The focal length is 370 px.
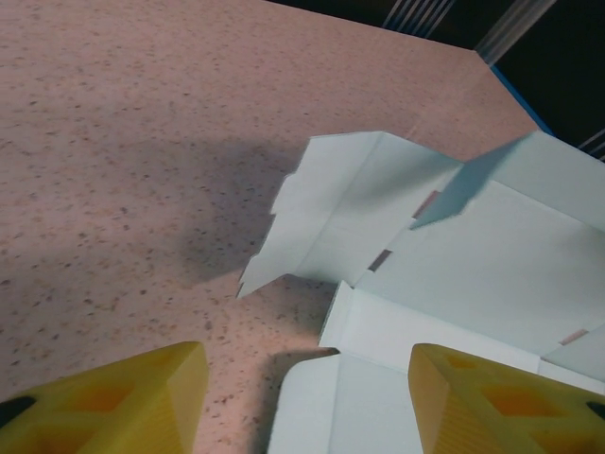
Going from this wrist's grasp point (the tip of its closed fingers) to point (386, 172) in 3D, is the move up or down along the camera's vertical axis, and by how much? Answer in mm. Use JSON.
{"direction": "up", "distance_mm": 59}

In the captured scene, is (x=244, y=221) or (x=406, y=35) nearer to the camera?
(x=244, y=221)

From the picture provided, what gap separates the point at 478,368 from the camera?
74 mm

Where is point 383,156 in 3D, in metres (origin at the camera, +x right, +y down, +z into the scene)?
(0.035, -0.030, 0.160)

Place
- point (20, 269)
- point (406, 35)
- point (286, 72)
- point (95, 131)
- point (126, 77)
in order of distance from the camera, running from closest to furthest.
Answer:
1. point (20, 269)
2. point (95, 131)
3. point (126, 77)
4. point (286, 72)
5. point (406, 35)

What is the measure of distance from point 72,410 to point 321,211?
133mm

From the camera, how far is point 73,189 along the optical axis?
20.8cm

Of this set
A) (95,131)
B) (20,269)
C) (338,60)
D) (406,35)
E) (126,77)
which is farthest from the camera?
(406,35)

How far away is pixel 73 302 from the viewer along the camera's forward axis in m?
0.179

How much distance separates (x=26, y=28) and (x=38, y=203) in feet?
0.483

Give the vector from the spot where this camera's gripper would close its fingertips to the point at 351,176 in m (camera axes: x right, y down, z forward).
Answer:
(0.021, -0.057, 0.073)

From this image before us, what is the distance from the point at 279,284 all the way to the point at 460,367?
168 millimetres

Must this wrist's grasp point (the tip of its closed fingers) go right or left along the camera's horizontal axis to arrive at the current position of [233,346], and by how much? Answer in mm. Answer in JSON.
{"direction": "left", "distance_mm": 39}

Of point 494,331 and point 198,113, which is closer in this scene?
point 494,331

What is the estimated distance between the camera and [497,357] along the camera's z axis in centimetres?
24.5

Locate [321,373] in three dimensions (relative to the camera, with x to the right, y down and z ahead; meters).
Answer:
(0.011, 0.084, 0.210)

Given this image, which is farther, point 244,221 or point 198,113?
point 198,113

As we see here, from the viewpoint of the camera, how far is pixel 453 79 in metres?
0.564

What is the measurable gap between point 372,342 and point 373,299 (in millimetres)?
28

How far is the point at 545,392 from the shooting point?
66 millimetres

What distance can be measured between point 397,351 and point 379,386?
0.026 m

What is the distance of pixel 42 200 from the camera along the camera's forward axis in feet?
0.647

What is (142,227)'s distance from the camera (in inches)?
8.46

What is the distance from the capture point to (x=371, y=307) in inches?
9.53

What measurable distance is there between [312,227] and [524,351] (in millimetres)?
181

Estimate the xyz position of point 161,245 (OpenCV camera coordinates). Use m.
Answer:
(-0.082, 0.011, 0.214)

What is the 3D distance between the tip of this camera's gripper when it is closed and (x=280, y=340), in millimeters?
128
